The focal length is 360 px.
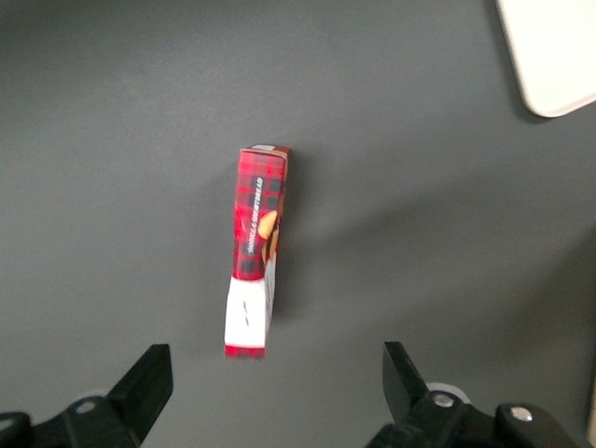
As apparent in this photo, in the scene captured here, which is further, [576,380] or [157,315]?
[576,380]

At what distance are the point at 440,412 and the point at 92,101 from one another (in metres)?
0.440

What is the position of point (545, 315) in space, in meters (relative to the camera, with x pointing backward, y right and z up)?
(-0.467, 0.323, -0.119)

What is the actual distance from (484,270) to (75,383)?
0.554 meters

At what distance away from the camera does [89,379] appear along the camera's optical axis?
479 millimetres

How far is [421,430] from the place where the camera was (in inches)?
3.37

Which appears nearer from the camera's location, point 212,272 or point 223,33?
point 223,33

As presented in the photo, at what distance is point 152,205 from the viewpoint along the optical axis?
42.5 centimetres

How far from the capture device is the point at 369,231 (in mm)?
436

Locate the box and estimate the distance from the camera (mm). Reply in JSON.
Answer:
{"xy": [254, 266], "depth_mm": 340}

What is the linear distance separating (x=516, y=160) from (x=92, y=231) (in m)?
0.506

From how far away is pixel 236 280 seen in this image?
34.4cm

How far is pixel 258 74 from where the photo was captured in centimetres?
39.3

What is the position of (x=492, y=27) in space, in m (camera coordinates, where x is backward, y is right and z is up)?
(-0.386, 0.208, 0.209)

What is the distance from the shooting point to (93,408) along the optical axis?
0.102 meters

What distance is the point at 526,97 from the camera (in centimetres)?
40.2

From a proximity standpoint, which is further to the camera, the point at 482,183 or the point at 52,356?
the point at 52,356

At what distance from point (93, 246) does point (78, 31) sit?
23.4cm
